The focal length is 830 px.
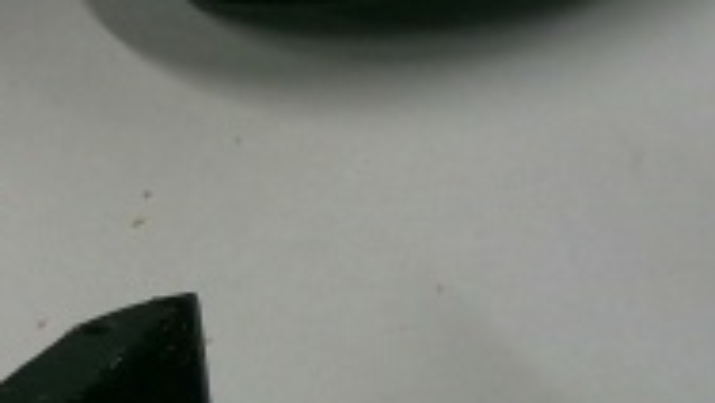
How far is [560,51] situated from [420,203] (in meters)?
0.05

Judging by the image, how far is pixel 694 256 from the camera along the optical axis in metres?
0.13

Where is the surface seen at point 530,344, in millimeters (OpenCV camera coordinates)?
(28, 23, 131)

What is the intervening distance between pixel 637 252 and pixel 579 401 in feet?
0.09

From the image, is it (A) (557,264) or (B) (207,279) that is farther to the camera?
(B) (207,279)

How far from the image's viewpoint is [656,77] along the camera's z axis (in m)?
0.16

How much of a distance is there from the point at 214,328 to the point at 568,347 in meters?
0.06

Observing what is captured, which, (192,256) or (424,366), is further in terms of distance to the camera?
(192,256)

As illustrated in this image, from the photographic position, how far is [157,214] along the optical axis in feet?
0.58

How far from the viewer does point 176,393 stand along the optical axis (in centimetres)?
8.5

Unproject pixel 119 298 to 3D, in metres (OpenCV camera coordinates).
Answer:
(-0.043, 0.019, 0.167)

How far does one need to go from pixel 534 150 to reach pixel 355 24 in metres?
0.06

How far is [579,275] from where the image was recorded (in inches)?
5.35

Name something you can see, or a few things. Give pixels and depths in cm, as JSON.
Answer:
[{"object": "white table", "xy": [644, 245], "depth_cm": 13.5}]

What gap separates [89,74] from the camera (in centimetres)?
21.6

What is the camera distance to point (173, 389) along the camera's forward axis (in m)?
0.09

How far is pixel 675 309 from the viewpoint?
12.6 centimetres

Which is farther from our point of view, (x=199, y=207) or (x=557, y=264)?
(x=199, y=207)
